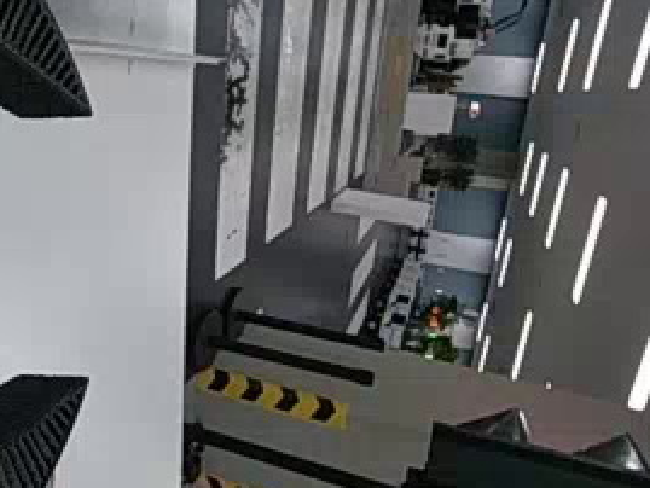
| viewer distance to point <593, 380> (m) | 5.16 |
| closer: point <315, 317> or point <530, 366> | point <315, 317> |
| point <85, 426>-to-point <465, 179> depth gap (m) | 13.48 |
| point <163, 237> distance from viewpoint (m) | 0.66 |
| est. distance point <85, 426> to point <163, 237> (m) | 0.24 |
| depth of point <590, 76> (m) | 7.73 |
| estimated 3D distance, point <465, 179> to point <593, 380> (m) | 9.43 |
